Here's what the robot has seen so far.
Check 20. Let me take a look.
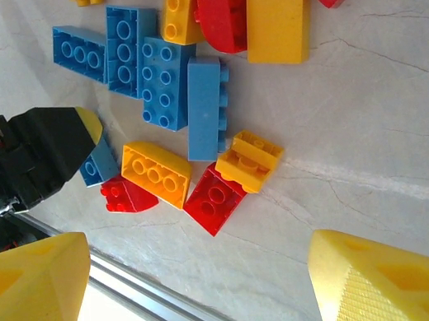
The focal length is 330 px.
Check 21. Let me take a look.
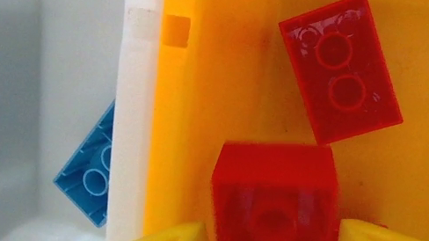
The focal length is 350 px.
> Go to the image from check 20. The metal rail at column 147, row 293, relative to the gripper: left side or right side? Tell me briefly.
Left!
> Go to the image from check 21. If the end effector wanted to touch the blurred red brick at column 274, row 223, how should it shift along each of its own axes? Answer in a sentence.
It needs 0.0 in to the right, 0.4 in up and 0.1 in back.
